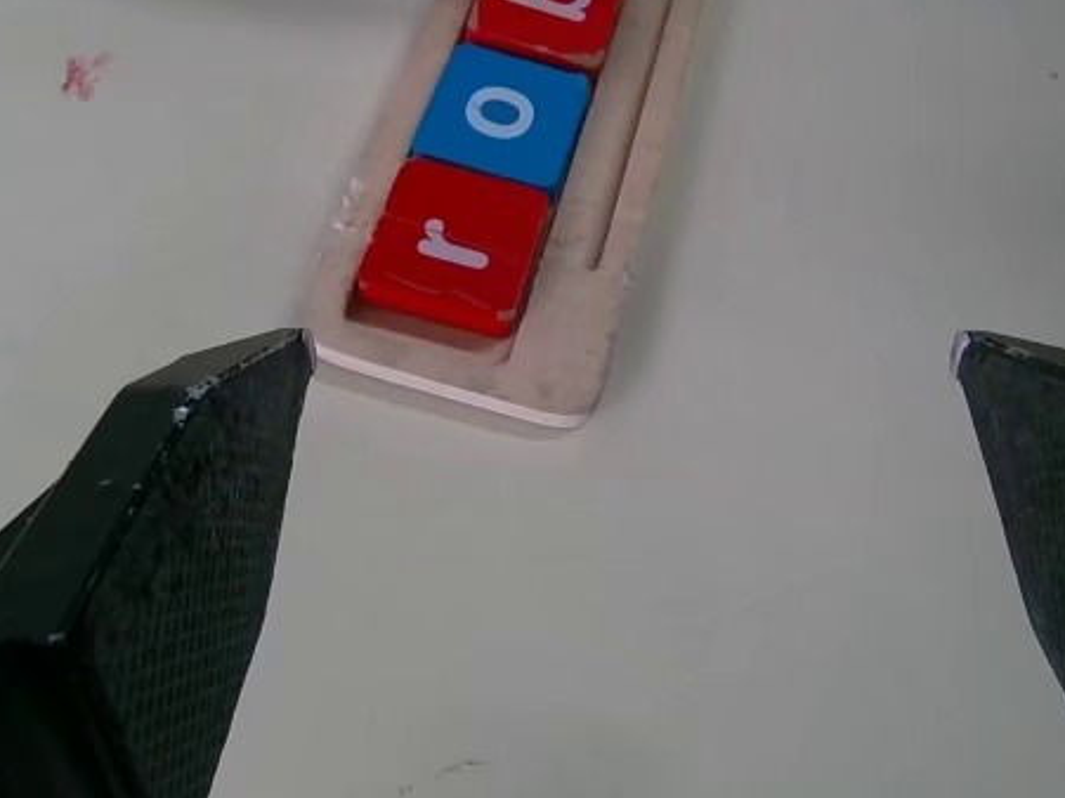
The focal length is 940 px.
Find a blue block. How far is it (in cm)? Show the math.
Location: (504, 114)
Edge pixels: (432, 94), (577, 137)
Apparent size = sqrt((577 - 432)**2 + (137 - 94)**2) = 151 px
Actual size ~ 3.2 cm
Depth = focal length * actual size / apparent size = 940 * 3.2 / 151 = 19.9 cm
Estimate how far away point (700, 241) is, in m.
0.199
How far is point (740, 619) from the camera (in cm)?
16.3
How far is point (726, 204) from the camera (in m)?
0.204
